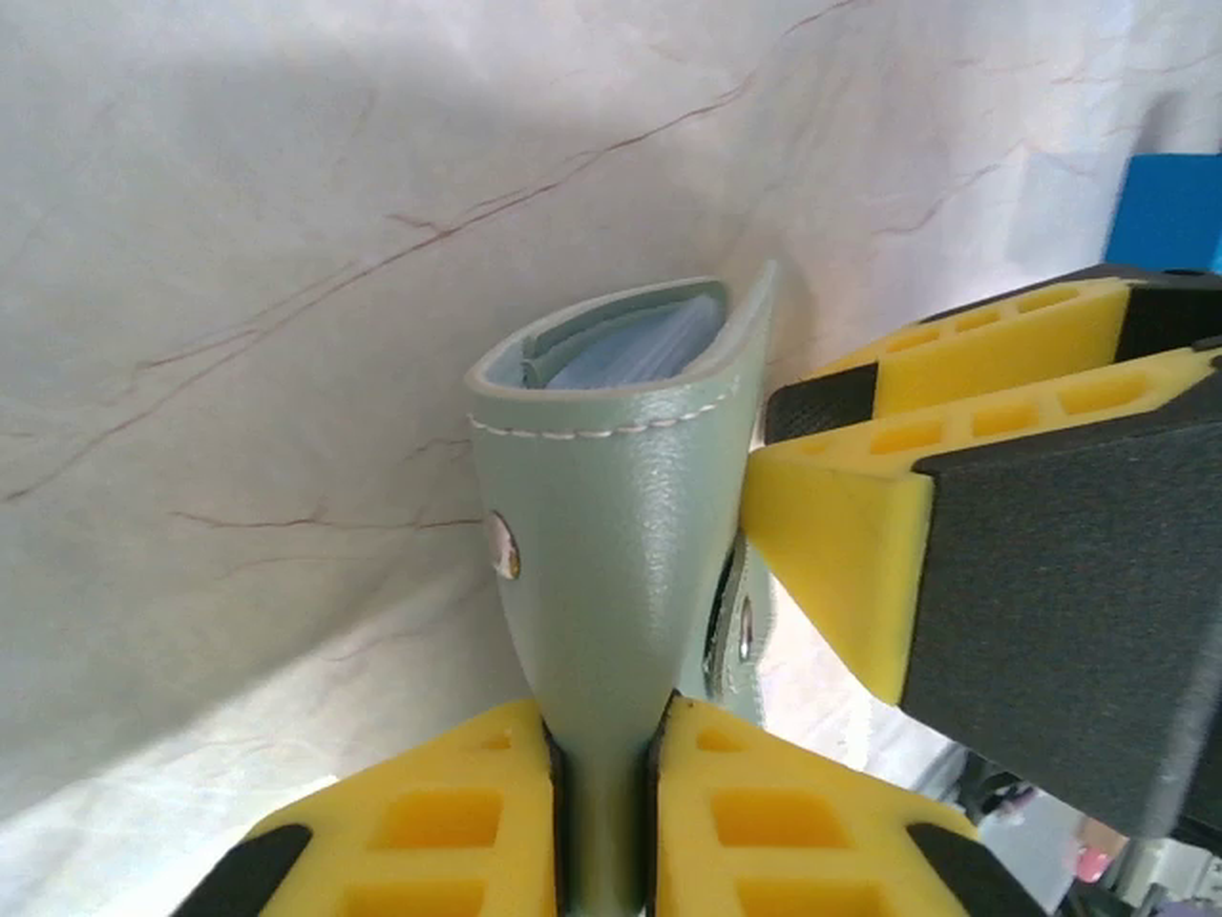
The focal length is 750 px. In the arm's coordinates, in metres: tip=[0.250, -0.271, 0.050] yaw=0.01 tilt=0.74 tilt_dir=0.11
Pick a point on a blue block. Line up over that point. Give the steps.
Blue block: pixel (1169, 214)
Spot straight below the gripper: (456, 628)
Offset right in the picture: about 0.258 m
Offset up in the picture: about 0.049 m
Picture right, in the arm's axes = (cos(yaw), sin(yaw)) = (cos(0.01), sin(0.01)) = (1.000, 0.010)
Picture up, in the arm's axes = (-sin(yaw), cos(yaw)) = (-0.010, 1.000)
Move = offset right * picture right + offset up * picture up = 0.258 * (1.000, 0.010) + 0.049 * (-0.010, 1.000) = (0.258, 0.052) m
Target = tip + move = (0.250, -0.271) + (0.258, 0.052) = (0.508, -0.219) m
Distance to move = sqrt(0.258^2 + 0.052^2) = 0.263 m
Lined up already (within 0.02 m)? 0.263 >= 0.02, so no
